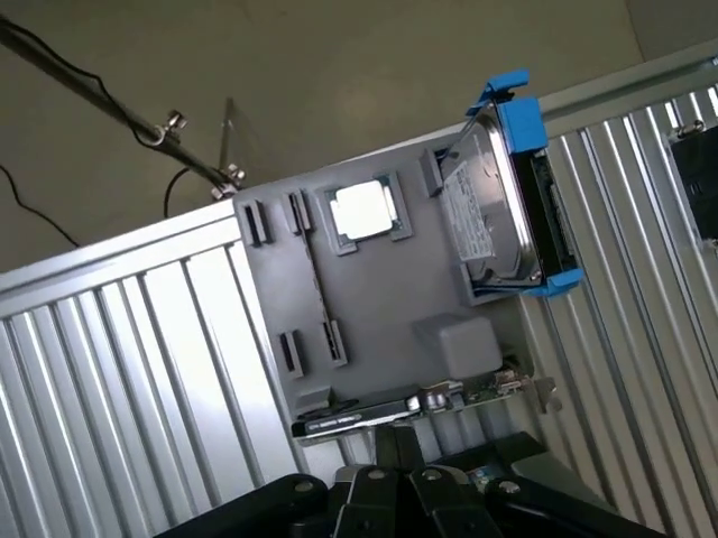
Question: Can you measure the point at x=126, y=85 to the point at x=394, y=300 in millimetres? Leave out the unit.
Answer: 1271

Question: For the point at x=126, y=85 and the point at x=691, y=462, whose distance to the camera is larger?
Answer: point at x=126, y=85

Question: Depth comparison between the point at x=156, y=340 and the point at x=429, y=66: which is farther?
Answer: point at x=429, y=66

Question: Tell me how far it is between the point at x=156, y=340 and the point at x=114, y=433. (in millimetres) Leave out the unit.
Answer: 87

Question: The point at x=691, y=462 is how far from the point at x=307, y=407 in millimetres? Leave out the unit.
Answer: 331

Question: please estimate depth for the point at x=114, y=433
(in millimetres) Leave out the unit.
Answer: 375

Question: I'd like the distance from the camera to the point at x=394, y=300. (in millimetres) Leave out the unit.
Answer: 368

Question: How far off is the point at x=307, y=407 from whoever took this picture in millimetres? Leave out the unit.
Answer: 331

